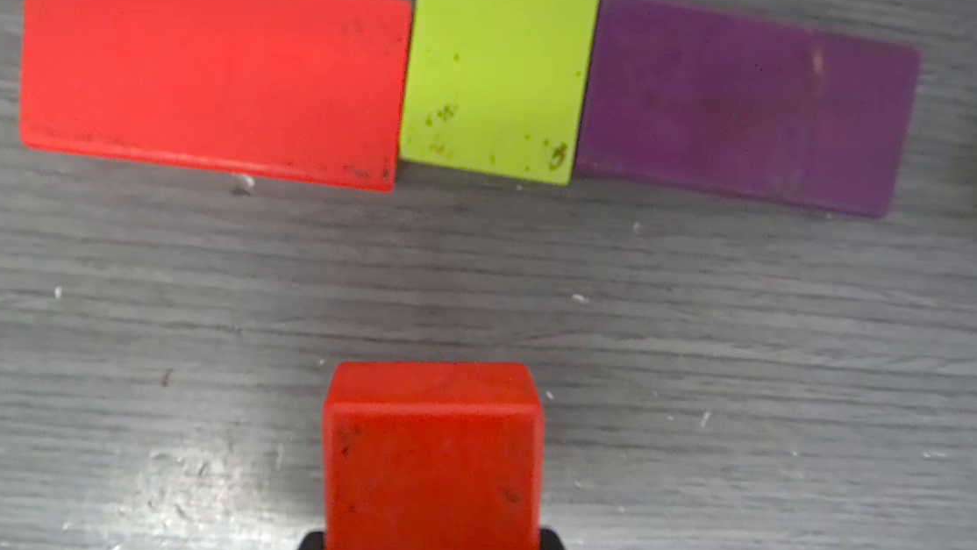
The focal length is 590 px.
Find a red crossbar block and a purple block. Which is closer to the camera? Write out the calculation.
Red crossbar block: at (429, 432), depth ≈ 7.8 cm
Purple block: at (733, 106), depth ≈ 10.0 cm
Depths: 7.8 < 10.0
Closer to the camera: red crossbar block
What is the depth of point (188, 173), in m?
0.108
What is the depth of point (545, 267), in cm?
11.4
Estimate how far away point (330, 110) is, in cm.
9.6
